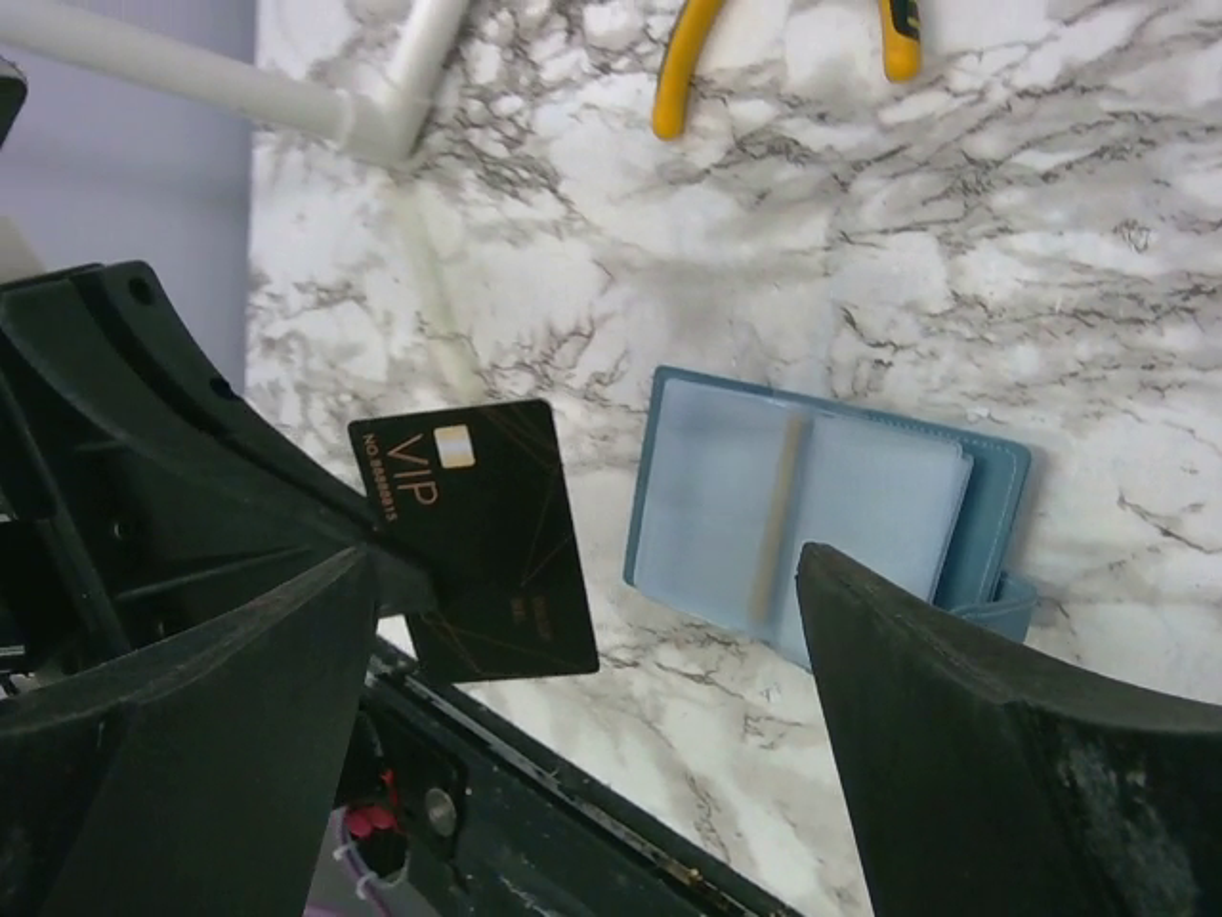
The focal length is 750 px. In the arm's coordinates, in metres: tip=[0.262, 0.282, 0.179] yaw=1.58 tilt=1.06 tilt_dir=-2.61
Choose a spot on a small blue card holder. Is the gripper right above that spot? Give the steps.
Small blue card holder: pixel (715, 562)
Spot straight below the gripper: (883, 510)
Gap right in the image ~ -0.071 m
Gap up in the image ~ -0.024 m
Image right, in the arm's axes = (cos(yaw), sin(yaw)) = (cos(1.58), sin(1.58)) = (-0.009, 1.000)
Image up, in the arm's axes = (-sin(yaw), cos(yaw)) = (-1.000, -0.009)
Move = gap right * image right + gap up * image up = -0.071 * (-0.009, 1.000) + (-0.024) * (-1.000, -0.009) = (0.025, -0.071) m
New position = tip + move = (0.262, 0.282) + (0.025, -0.071) = (0.287, 0.211) m
Length of the move = sqrt(0.025**2 + (-0.071)**2) = 0.075 m
Lined up (within 0.02 m)? 0.075 >= 0.02, so no
